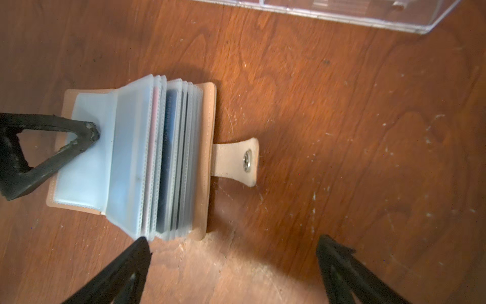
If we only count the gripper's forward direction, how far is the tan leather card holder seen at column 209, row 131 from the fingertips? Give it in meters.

0.050 m.

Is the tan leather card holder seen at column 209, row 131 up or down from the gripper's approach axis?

Up.

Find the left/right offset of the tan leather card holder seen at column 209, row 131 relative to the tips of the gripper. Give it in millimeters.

Left by 19 mm.

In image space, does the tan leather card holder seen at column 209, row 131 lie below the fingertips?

No.

